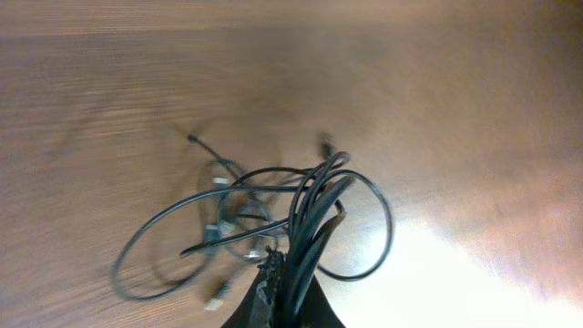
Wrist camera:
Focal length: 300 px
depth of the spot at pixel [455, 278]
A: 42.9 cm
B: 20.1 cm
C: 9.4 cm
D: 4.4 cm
A
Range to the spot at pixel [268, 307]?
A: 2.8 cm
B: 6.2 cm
B
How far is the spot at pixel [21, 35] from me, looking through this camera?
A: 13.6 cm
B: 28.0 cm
B
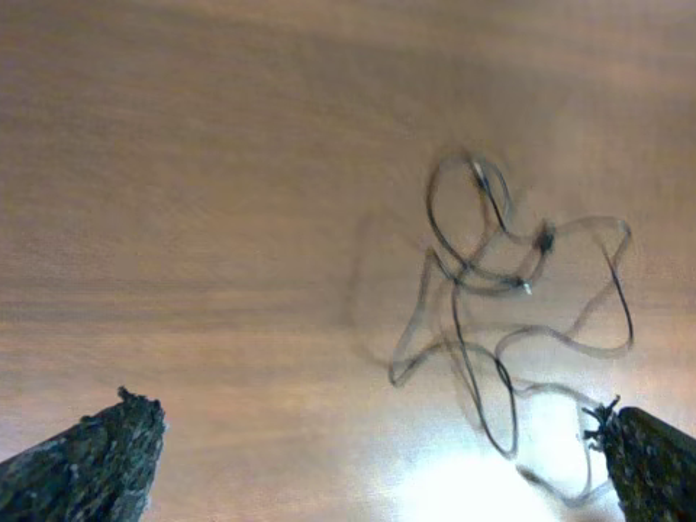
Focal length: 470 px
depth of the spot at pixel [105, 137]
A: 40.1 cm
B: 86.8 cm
A
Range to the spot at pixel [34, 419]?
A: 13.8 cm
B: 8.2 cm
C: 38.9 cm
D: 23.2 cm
C
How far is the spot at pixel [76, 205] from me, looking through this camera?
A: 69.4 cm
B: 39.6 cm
B
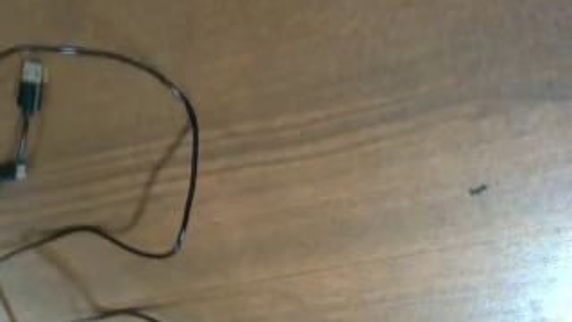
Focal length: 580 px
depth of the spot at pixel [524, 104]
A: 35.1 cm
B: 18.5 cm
A
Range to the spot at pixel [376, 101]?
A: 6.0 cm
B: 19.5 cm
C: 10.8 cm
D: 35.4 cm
D
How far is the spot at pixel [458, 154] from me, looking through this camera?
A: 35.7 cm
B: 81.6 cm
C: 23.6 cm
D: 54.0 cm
A
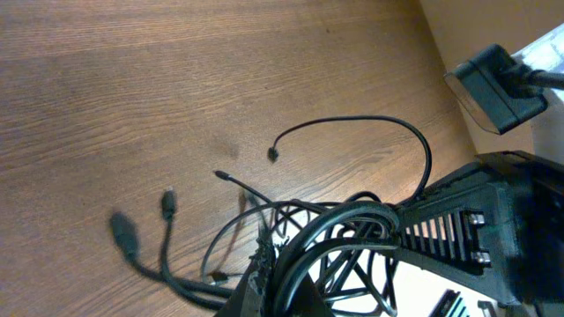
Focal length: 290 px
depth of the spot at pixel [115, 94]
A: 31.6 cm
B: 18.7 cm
A
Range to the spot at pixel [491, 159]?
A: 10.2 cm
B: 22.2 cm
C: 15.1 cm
C
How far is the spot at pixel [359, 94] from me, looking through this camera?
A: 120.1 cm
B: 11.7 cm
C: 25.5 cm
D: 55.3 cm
D
